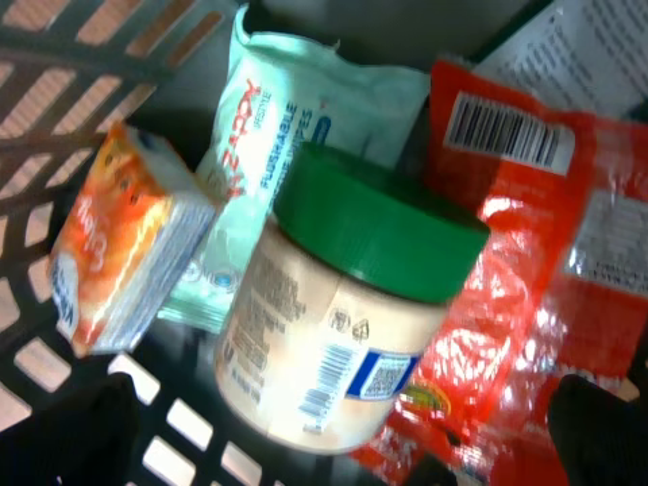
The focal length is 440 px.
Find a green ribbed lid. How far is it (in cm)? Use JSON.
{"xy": [359, 215], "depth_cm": 11.1}
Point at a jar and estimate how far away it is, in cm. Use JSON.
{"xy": [369, 247], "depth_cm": 11.2}
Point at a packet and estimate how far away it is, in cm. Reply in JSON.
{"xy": [141, 215], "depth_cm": 14.4}
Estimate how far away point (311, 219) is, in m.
0.116
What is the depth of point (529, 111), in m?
0.155
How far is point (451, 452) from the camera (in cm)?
19.1
